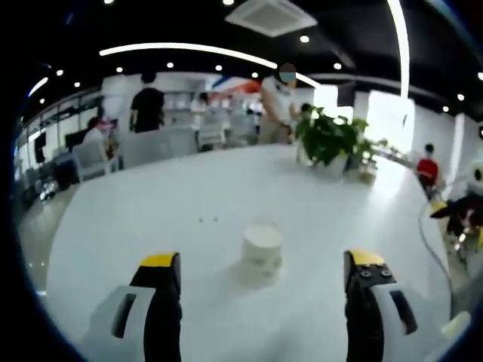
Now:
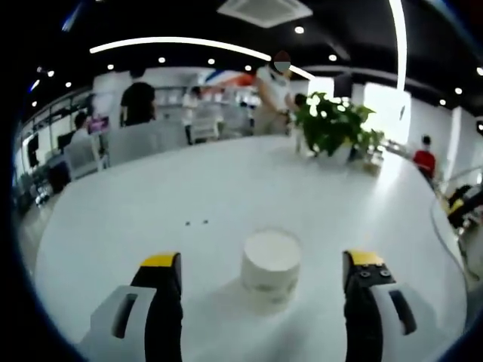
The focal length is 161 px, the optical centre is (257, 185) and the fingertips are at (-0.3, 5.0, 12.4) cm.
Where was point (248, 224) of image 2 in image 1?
[250, 222]
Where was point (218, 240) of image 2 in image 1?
[221, 235]
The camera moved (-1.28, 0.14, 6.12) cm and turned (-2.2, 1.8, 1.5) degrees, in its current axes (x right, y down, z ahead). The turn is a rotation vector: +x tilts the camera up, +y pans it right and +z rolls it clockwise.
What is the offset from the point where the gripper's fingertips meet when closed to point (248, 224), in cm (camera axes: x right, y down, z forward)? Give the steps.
Same point in image 1: (250, 222)
Lens distortion: small
With the camera's turn undone = (250, 222) rotated by (2.2, -1.8, -1.5) degrees = (246, 216)
Disparity in y = 216 - 224 = -8 px, too small to triangulate
Depth by eye: about 28.2 cm
Right of the camera: about -1.5 cm
Down from the camera: about 7.0 cm
From the fingertips = (right, down, depth) - fingertips = (-1.5, 7.0, 28.2) - (-0.3, 5.0, 12.4) = (-1.2, 2.0, 15.8) cm
Between the fingers? no
